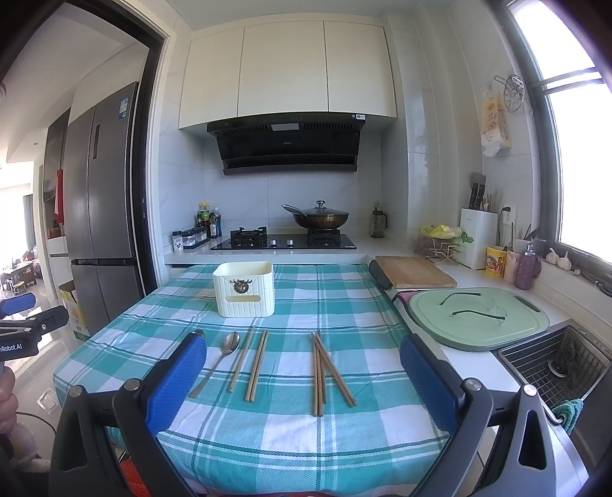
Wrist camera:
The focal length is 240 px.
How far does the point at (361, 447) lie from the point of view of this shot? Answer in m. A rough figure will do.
The distance from the camera to the point at (361, 447) is 0.24 m.
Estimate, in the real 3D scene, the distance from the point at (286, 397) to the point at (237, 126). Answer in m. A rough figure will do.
The point at (286, 397) and the point at (237, 126) sit about 1.27 m from each other.
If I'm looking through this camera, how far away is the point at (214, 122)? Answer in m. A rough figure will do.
By my estimate, the point at (214, 122) is 1.07 m from the camera.
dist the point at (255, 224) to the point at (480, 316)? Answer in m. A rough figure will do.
As the crow flies, the point at (255, 224) to the point at (480, 316) is 1.44 m.
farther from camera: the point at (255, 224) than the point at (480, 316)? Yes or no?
yes
